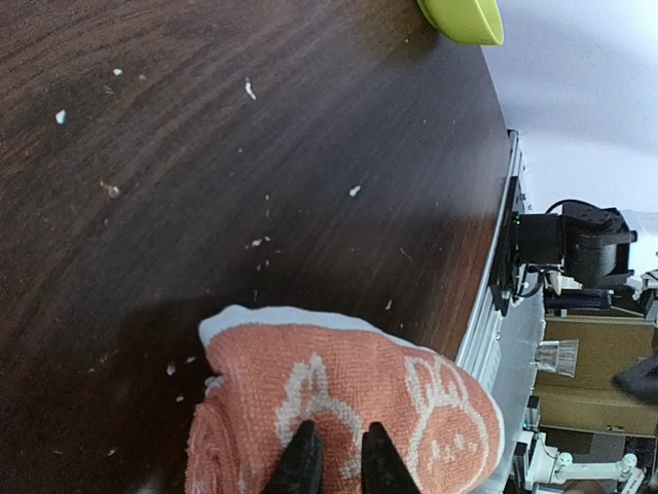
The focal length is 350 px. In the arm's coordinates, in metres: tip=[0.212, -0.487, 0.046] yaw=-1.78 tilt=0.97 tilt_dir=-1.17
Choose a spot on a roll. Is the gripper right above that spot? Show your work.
Roll: at (340, 391)
Where the gripper would land: (341, 436)
Offset right in the picture ≈ 0.000 m
Offset up in the picture ≈ 0.014 m
Picture right, in the arm's axes = (cos(yaw), sin(yaw)) = (cos(-1.78), sin(-1.78)) = (-0.208, -0.978)
Picture up, in the arm's axes = (-sin(yaw), cos(yaw)) = (0.978, -0.208)
Move = offset right × picture right + offset up × picture up = 0.000 × (-0.208, -0.978) + 0.014 × (0.978, -0.208) = (0.014, -0.003) m
New position = tip + move = (0.212, -0.487) + (0.014, -0.003) = (0.226, -0.490) m
Distance to move = √(0.014² + (-0.003)²) = 0.014 m
Lined up (within 0.02 m)? 0.014 < 0.02, so yes
